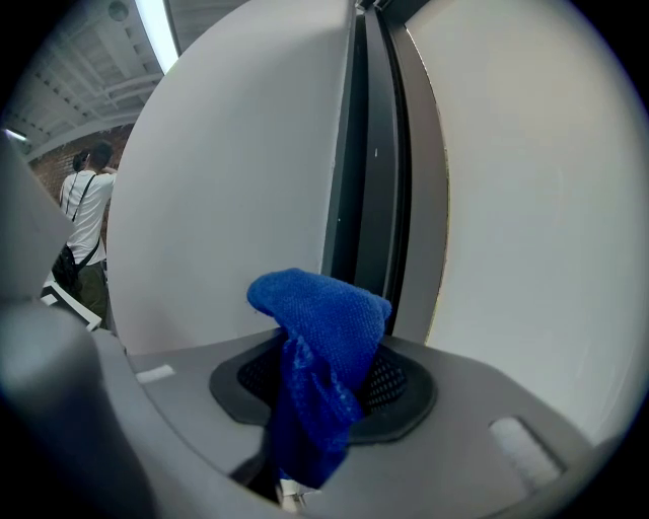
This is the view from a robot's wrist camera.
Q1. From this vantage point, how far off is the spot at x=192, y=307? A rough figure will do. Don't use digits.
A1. six inches

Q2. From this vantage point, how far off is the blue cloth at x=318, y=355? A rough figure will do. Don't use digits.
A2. three inches

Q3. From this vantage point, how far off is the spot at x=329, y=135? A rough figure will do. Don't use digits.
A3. seven inches

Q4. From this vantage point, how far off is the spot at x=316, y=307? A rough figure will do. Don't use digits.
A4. three inches

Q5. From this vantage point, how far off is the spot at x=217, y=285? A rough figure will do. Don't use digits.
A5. six inches

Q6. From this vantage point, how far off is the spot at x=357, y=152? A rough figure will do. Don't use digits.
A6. six inches

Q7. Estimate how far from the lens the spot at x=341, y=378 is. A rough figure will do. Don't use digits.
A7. three inches

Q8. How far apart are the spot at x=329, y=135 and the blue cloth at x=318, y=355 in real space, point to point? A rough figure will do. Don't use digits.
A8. nine inches

